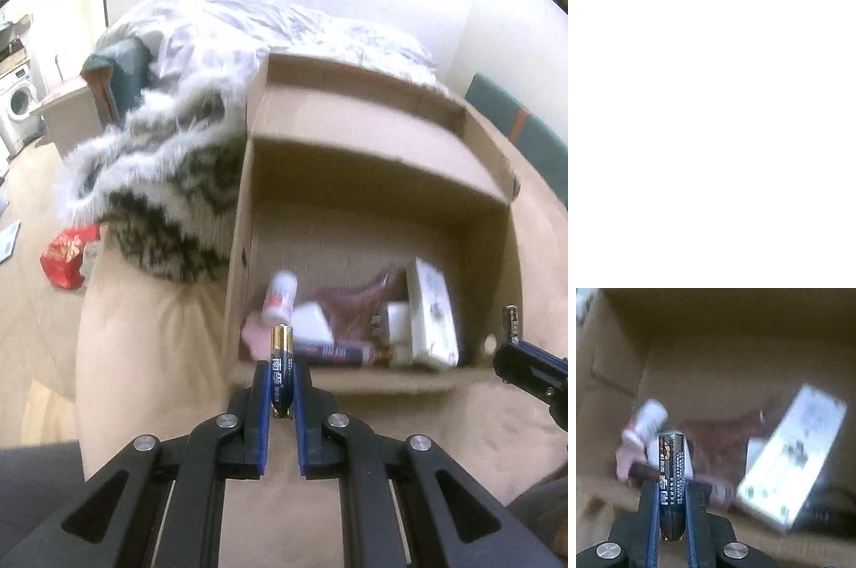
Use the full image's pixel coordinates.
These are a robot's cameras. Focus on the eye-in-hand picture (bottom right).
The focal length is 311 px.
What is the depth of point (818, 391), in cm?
26.4
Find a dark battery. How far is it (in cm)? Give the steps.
Location: (672, 472)
Opposite edges: (670, 541), (671, 432)
Size in the image = √((671 − 670)² + (541 − 432)²) = 109 px
True size ≈ 4.2 cm
Distance from the camera = focal length × true size ÷ size in the image = 311 × 4.2 ÷ 109 = 12.0 cm
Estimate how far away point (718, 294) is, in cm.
24.8
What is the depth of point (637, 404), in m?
0.352
